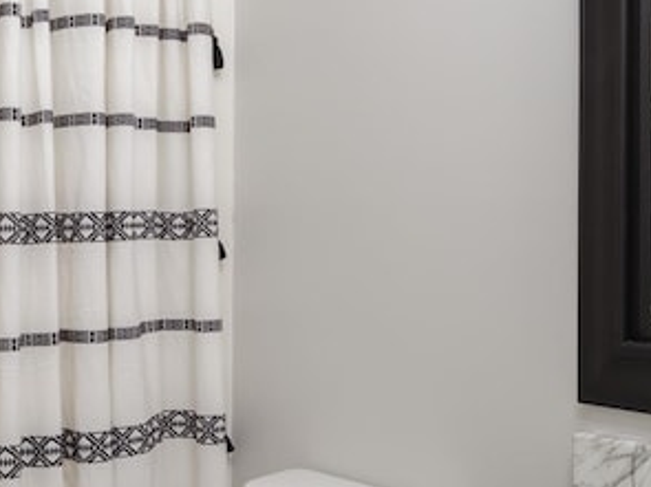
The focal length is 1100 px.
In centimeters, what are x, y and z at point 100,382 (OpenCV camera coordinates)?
(-38, 23, 185)

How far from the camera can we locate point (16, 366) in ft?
5.79

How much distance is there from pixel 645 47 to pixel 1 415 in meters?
1.13

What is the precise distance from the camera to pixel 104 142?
73.2 inches

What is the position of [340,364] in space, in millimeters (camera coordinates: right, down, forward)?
(27, 214, 1940)

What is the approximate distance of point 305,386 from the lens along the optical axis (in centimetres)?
202

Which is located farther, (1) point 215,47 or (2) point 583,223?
(1) point 215,47

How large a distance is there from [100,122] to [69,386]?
0.45 m

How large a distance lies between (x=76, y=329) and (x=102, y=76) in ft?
1.41

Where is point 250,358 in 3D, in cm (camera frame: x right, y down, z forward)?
(-15, 22, 214)

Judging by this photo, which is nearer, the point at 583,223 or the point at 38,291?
the point at 583,223

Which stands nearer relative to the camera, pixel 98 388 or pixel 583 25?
pixel 583 25

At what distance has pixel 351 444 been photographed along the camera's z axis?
1.92 meters

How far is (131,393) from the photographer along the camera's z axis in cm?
189

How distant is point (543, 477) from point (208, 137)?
84 cm

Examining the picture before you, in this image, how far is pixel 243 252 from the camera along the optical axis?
2.15 metres

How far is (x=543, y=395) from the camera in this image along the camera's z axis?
1.60 metres

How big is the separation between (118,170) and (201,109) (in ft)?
0.66

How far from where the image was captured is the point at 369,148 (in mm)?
1866

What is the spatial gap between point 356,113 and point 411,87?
0.46 ft

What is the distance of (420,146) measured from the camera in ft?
5.82
